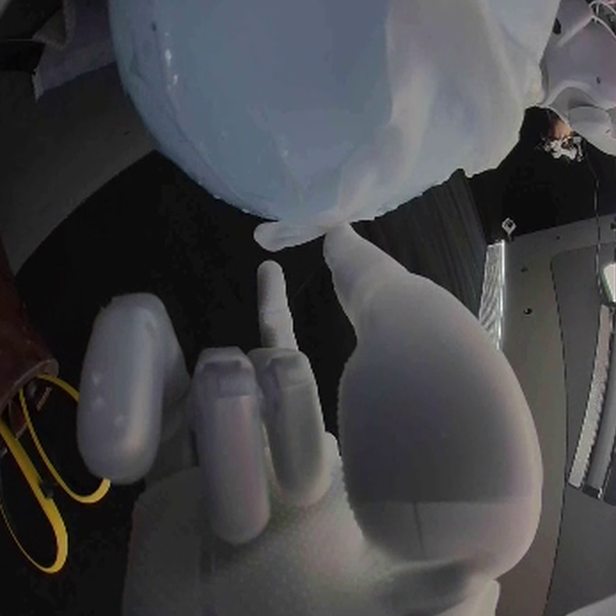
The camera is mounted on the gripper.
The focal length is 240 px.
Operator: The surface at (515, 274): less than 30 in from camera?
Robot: No.
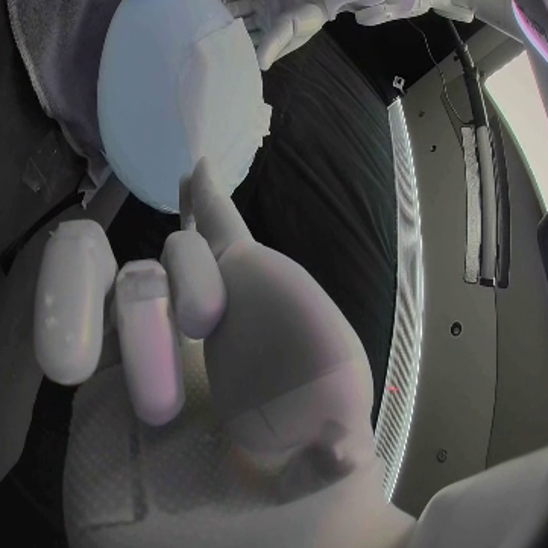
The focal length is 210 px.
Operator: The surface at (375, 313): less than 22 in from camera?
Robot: No.
